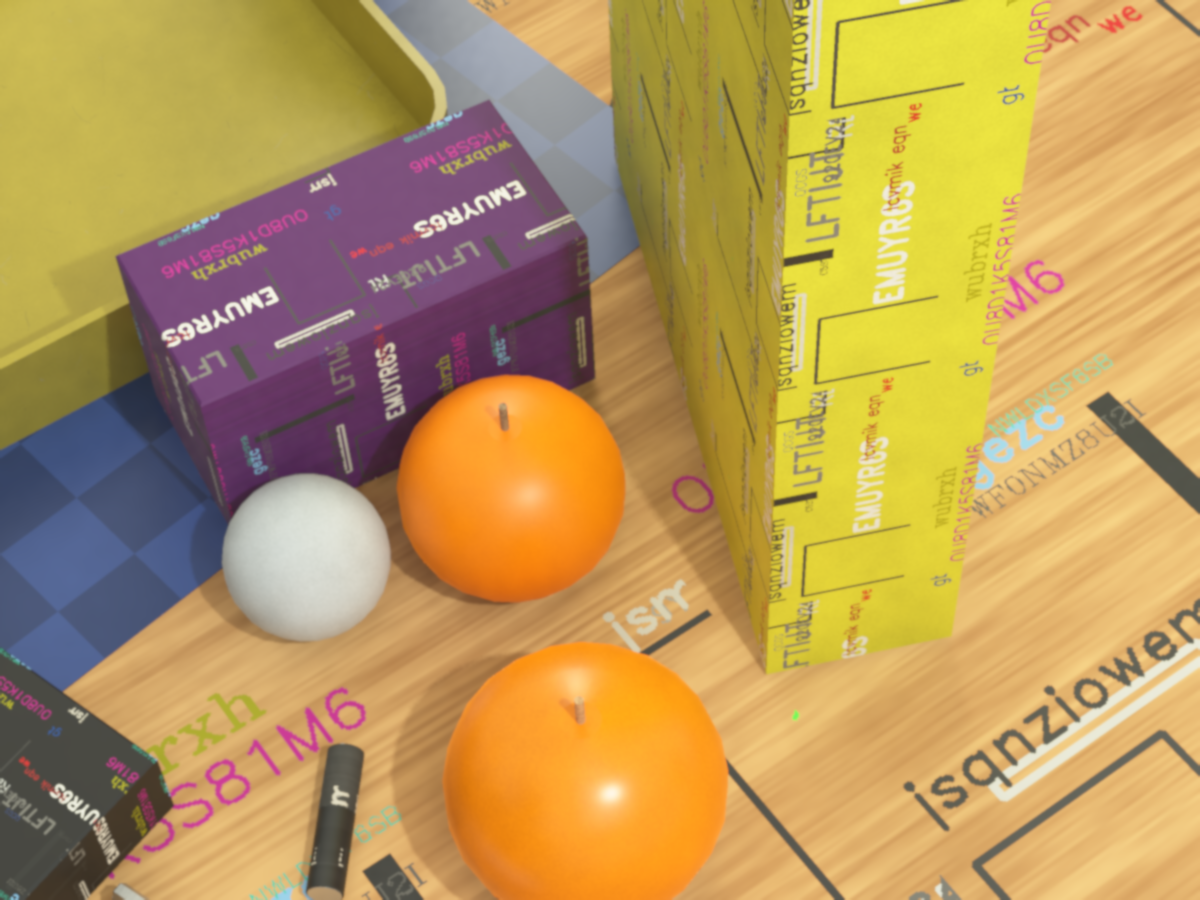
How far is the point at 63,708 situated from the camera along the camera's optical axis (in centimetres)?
69.6

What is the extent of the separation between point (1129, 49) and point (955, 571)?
249mm

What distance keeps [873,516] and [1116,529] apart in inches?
4.55

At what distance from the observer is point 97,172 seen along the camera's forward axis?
2.765ft

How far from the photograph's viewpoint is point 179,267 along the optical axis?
2.399 ft

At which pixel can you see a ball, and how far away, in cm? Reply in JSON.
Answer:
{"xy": [306, 557], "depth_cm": 70.4}

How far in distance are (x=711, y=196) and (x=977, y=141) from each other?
11.6cm

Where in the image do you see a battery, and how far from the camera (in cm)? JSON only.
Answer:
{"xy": [335, 822], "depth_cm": 69.4}

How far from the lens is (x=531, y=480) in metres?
0.701

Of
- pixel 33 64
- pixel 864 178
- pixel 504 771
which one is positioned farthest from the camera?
pixel 33 64

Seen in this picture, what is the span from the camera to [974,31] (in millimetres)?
526

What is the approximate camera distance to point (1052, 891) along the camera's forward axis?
0.687 meters

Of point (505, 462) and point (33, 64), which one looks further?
point (33, 64)

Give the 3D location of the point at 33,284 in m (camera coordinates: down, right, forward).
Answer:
(-0.053, -0.182, 0.816)

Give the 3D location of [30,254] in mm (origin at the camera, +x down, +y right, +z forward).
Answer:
(-63, -185, 823)

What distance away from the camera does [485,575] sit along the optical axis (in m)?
0.710

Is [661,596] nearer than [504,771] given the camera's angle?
No

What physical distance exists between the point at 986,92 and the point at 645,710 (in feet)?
0.625

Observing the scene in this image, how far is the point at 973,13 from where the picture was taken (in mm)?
522
